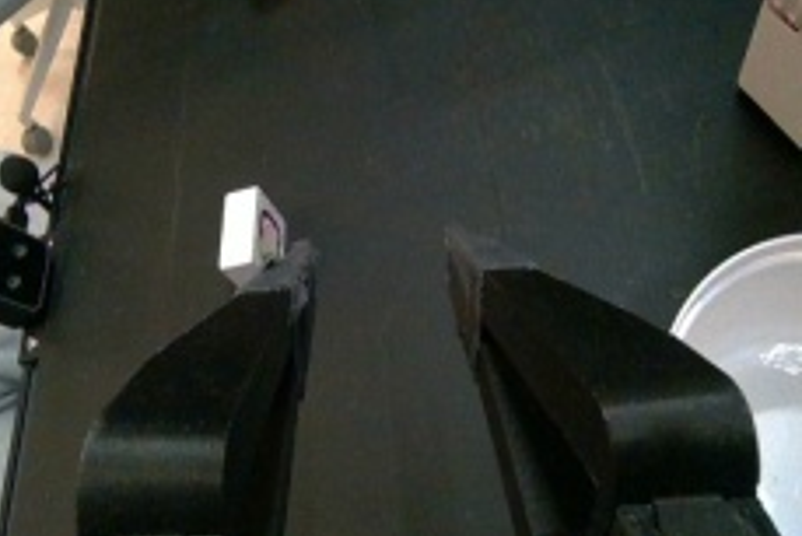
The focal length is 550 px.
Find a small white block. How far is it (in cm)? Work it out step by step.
Position in the image: (253, 239)
Endpoints: (222, 236), (285, 236)
Apparent size = 285 − 222 = 63 px
Actual size ≈ 4.0 cm
Depth = focal length × actual size / apparent size = 550 × 4.0 / 63 = 34.9 cm
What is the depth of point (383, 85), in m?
0.38
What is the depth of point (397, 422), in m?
0.29
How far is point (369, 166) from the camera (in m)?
0.36
